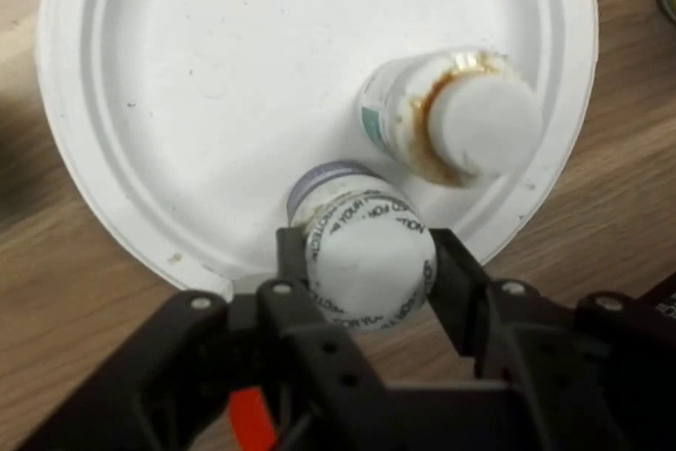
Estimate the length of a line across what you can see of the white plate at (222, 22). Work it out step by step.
Real span ≈ 22.0 cm
Edge pixels: (46, 108), (585, 108)
Span in the image = 585 - 46 = 539 px
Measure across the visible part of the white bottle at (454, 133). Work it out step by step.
Real span ≈ 3.9 cm
Edge pixels: (440, 51), (464, 186)
Span in the image = sqrt((464 - 440)^2 + (186 - 51)^2) = 137 px
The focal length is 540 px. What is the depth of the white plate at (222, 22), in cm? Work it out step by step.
Depth = focal length * real span / span in the image = 540 * 22.0 / 539 = 22.0 cm
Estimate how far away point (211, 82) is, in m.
0.225
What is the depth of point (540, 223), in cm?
25.0
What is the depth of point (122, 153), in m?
0.223
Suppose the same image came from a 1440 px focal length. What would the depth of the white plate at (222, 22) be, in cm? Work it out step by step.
Depth = focal length * real span / span in the image = 1440 * 22.0 / 539 = 58.8 cm
